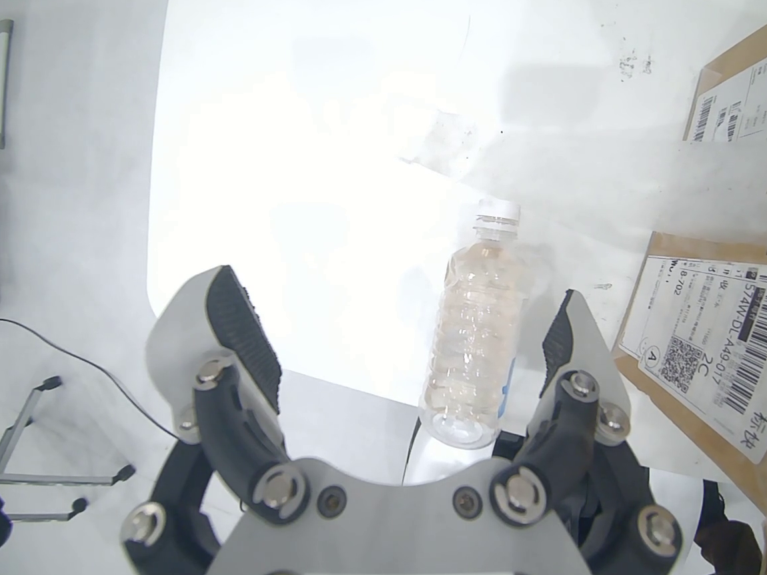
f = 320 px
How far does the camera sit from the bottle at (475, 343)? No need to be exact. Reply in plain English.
The bottle at (475, 343) appears at a camera distance of 22cm.
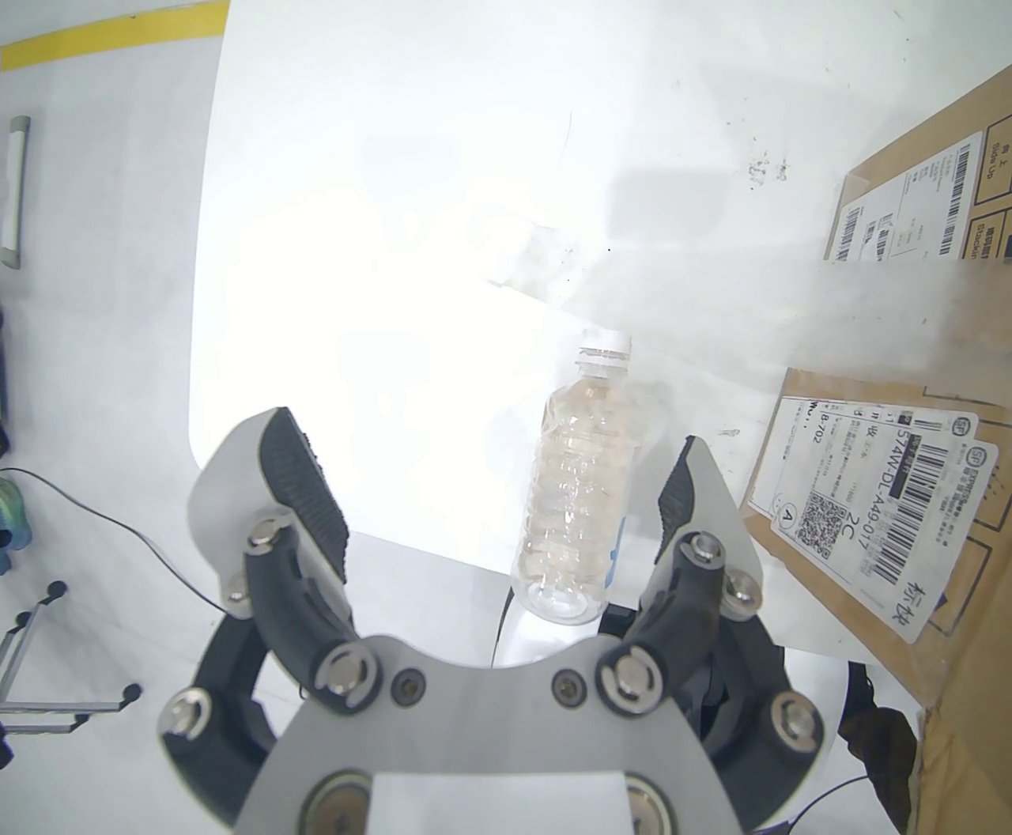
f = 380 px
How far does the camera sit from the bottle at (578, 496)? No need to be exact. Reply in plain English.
The bottle at (578, 496) appears at a camera distance of 22cm.
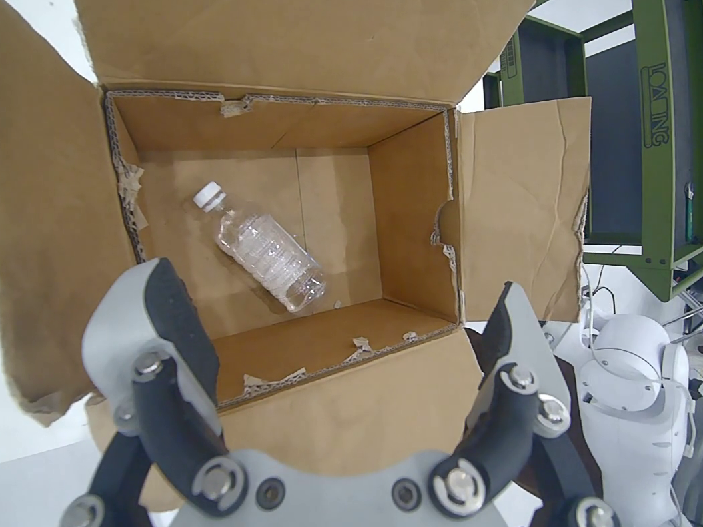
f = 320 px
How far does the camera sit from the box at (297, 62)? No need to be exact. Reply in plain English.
The box at (297, 62) appears at a camera distance of 22cm.
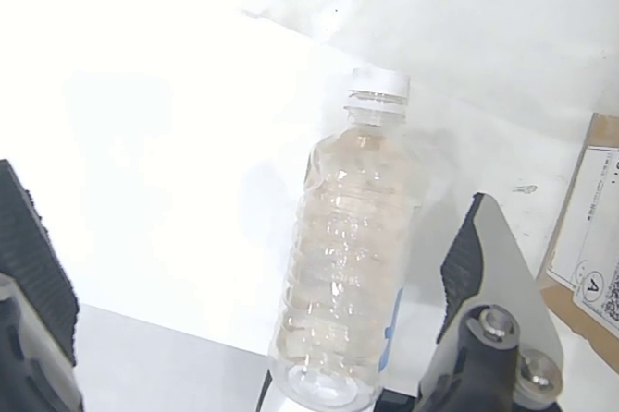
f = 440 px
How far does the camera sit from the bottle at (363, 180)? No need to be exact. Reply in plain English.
The bottle at (363, 180) appears at a camera distance of 22cm.
